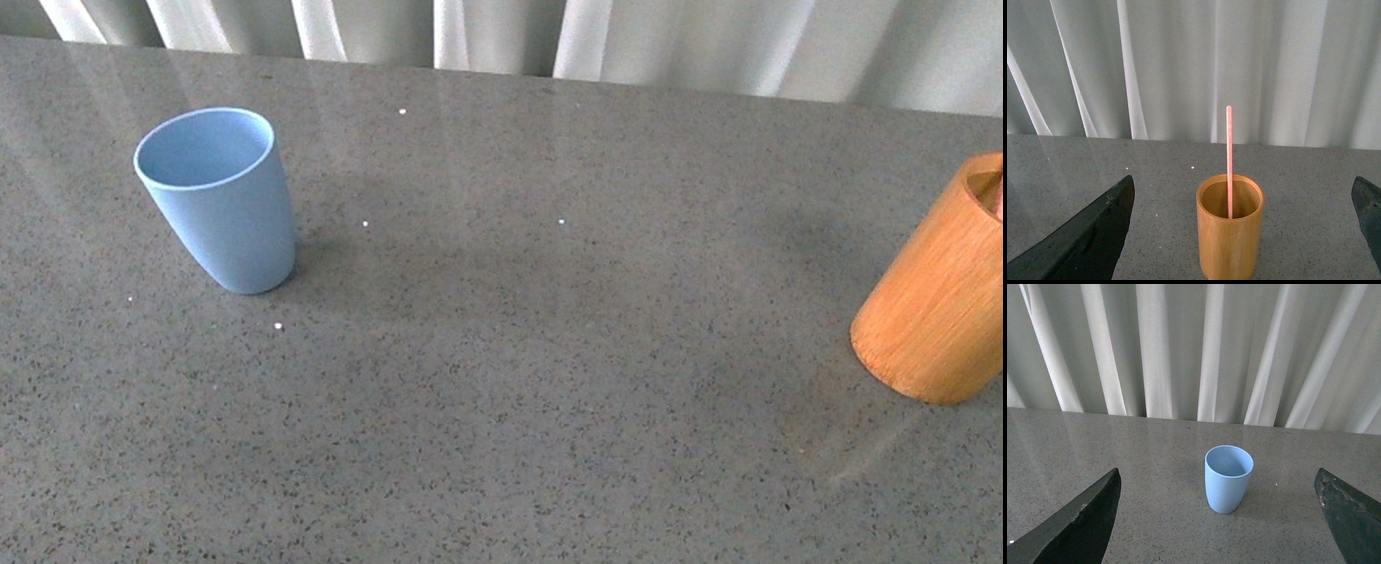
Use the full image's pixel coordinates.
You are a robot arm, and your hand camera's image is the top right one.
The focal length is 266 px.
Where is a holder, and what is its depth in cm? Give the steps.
Pixel: (1229, 233)
Endpoints: (1198, 226), (1260, 226)
Span in the image = 1260 - 1198 = 62 px
Physical span ~ 7.5 cm
Distance from the camera = focal length * physical span / span in the image = 266 * 7.5 / 62 = 32.2 cm
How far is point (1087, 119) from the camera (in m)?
0.648
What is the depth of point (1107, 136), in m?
0.678
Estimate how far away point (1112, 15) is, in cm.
54.8
